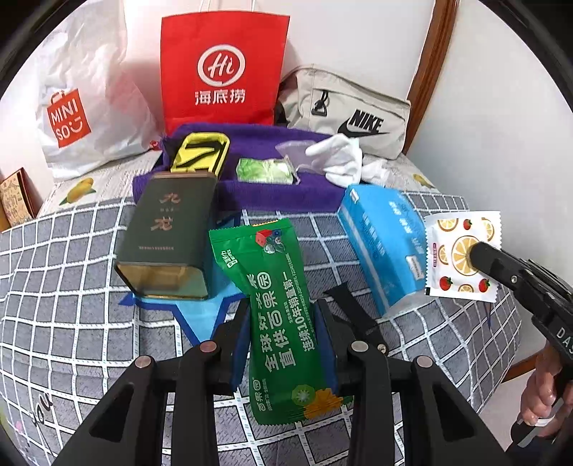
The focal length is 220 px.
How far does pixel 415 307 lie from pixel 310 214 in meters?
0.180

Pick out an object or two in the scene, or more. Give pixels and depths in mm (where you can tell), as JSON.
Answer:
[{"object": "yellow-black pouch", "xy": [201, 151], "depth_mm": 277}, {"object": "dark green tin", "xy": [165, 233], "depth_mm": 159}, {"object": "purple towel", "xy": [258, 195], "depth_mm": 262}, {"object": "green tissue pack", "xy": [265, 172], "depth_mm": 281}, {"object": "green snack packet", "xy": [265, 258], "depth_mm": 130}, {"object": "white Miniso bag", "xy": [82, 108]}]

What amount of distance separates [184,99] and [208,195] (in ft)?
0.924

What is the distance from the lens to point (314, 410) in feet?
0.295

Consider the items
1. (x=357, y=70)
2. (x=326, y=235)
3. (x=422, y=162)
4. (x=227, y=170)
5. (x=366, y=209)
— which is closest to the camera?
(x=366, y=209)

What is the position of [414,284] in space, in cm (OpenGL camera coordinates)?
(12.3, -3.3, -17.7)

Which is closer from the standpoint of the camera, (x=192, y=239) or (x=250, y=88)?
(x=192, y=239)

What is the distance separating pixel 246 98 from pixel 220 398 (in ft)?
1.496

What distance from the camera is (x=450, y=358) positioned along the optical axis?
0.578ft

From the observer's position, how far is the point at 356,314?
0.208 metres

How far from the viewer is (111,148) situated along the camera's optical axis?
0.268 metres

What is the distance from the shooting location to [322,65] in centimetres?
41.5

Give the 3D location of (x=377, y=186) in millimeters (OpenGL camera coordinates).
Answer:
(124, 82, -263)

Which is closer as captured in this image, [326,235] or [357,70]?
[326,235]

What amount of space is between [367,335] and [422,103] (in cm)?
75.5

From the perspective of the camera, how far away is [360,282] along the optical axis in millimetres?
238

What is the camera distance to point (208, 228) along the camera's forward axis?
0.611 ft

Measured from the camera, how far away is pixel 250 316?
110 mm
